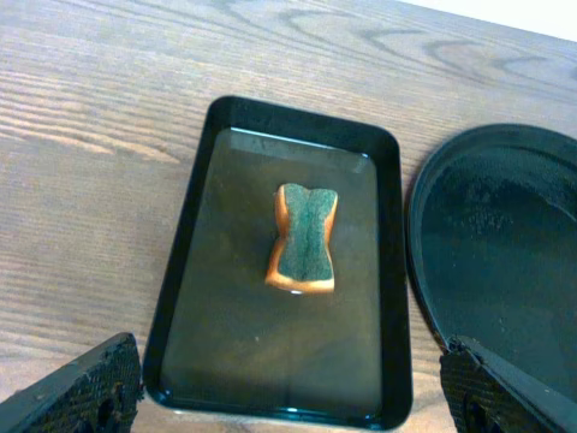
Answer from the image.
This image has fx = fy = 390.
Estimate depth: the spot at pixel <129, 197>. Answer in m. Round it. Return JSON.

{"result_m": 0.34}

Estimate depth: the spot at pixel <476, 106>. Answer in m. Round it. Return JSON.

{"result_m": 0.49}

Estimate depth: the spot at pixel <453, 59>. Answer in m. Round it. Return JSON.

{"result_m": 0.53}

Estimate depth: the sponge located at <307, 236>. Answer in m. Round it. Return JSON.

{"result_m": 0.33}

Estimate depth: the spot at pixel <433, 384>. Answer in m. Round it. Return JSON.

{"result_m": 0.32}

